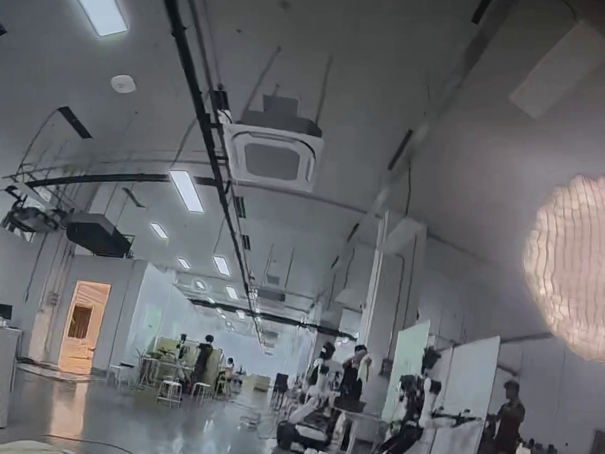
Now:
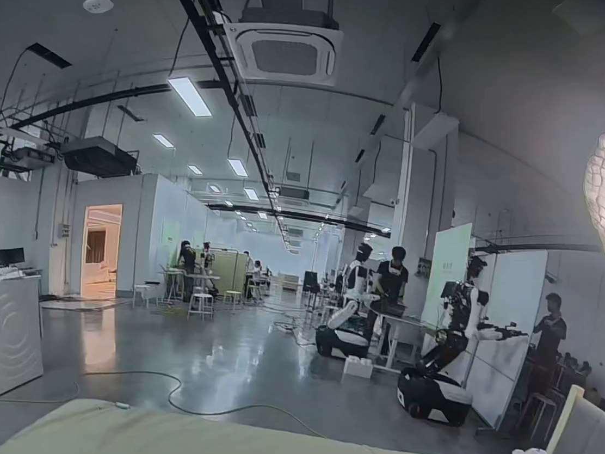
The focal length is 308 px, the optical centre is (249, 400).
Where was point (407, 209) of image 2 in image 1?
[373, 311]
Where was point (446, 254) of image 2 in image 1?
[406, 352]
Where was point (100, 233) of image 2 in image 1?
[86, 310]
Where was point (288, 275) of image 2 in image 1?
[260, 375]
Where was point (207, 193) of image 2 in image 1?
[192, 288]
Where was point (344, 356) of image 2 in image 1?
[302, 449]
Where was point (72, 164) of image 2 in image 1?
[72, 236]
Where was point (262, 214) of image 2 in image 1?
[241, 314]
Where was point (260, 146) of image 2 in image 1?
[245, 247]
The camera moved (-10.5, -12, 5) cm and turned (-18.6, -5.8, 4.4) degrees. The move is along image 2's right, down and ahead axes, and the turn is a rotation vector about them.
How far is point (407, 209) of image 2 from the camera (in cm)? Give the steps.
In image 1: (373, 311)
Lens distortion: too large to triangulate
Depth: about 451.2 cm
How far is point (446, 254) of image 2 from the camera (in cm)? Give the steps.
In image 1: (406, 352)
Lens distortion: too large to triangulate
Depth: about 324.5 cm
